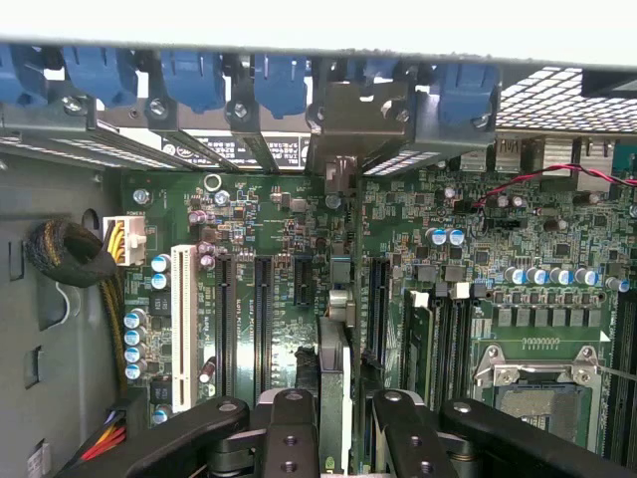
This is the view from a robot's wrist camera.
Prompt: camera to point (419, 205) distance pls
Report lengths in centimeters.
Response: 21.1

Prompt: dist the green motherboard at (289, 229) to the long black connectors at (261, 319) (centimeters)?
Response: 5.1

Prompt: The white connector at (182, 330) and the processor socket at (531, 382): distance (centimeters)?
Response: 19.5

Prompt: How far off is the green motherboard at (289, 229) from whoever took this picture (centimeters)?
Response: 20.9

